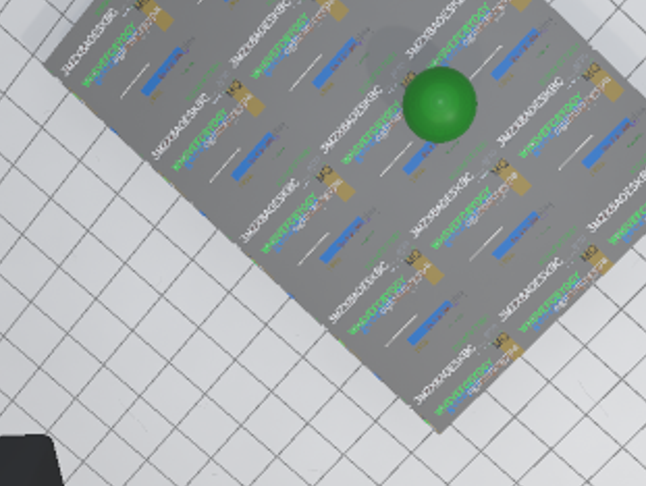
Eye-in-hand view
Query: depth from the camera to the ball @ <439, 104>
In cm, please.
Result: I'd estimate 28.6 cm.
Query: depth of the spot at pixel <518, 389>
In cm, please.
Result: I'd estimate 33.8 cm.
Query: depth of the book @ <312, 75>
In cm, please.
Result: I'd estimate 32.1 cm.
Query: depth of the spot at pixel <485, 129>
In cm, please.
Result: I'd estimate 31.4 cm.
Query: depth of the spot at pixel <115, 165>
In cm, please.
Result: I'd estimate 35.3 cm.
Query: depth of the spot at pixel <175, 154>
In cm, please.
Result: I'd estimate 33.2 cm.
